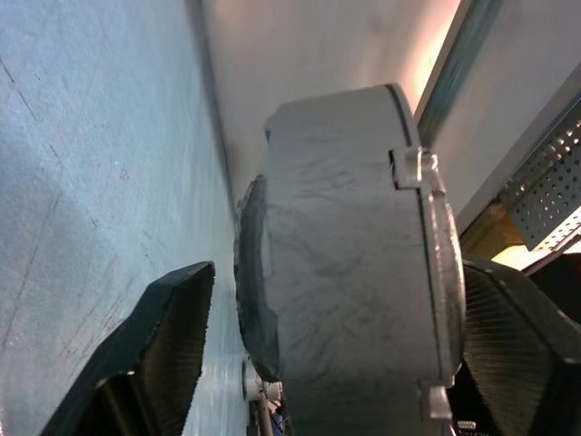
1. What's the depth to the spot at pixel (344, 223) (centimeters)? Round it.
7 cm.
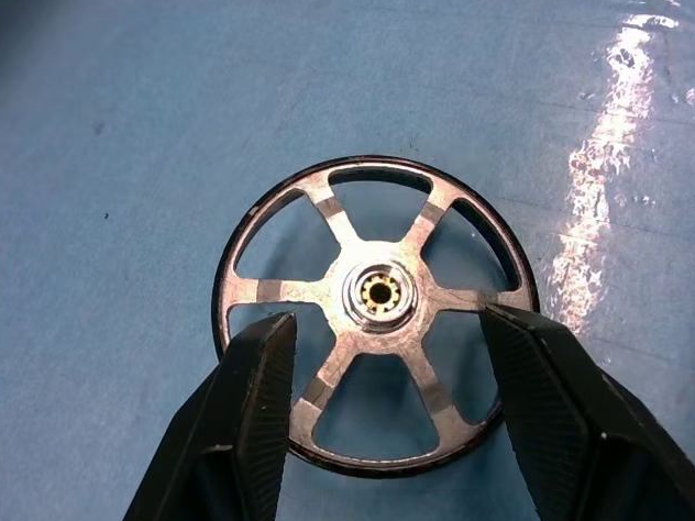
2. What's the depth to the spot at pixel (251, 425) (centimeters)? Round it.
7 cm.
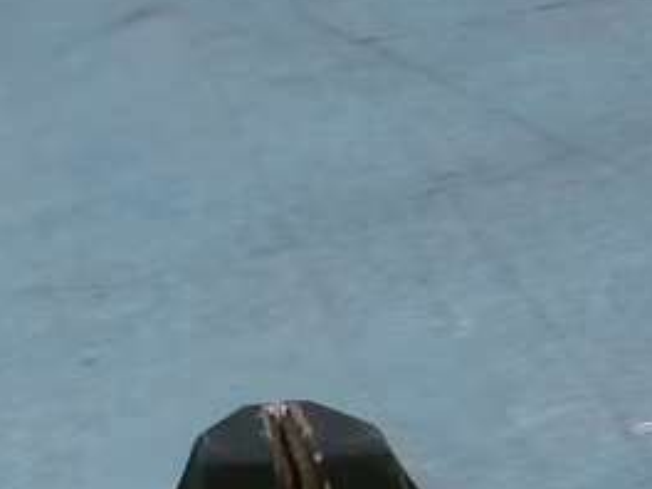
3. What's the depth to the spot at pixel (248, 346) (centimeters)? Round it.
15 cm.
